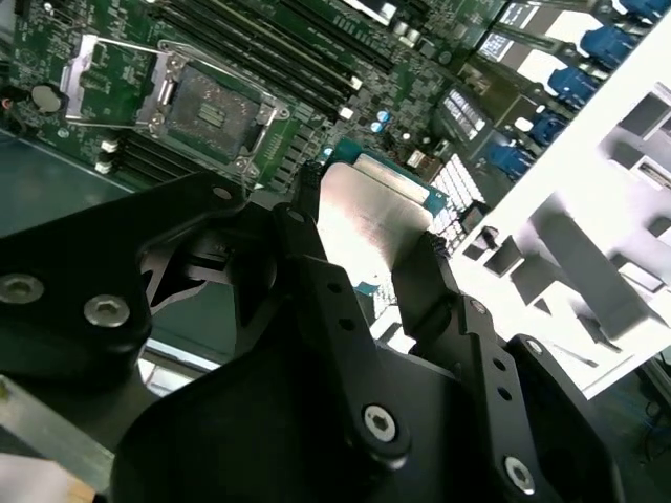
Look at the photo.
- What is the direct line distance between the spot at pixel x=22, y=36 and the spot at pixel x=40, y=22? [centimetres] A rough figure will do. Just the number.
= 2
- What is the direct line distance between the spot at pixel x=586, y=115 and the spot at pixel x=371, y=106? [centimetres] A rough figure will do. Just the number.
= 17
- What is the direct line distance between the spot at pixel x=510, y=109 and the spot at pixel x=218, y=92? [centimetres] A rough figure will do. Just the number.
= 21
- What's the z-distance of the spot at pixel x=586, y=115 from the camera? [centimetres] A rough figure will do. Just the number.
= 16
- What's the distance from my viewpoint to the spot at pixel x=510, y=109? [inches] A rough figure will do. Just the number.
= 8
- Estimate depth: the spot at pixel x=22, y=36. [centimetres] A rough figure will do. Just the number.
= 29
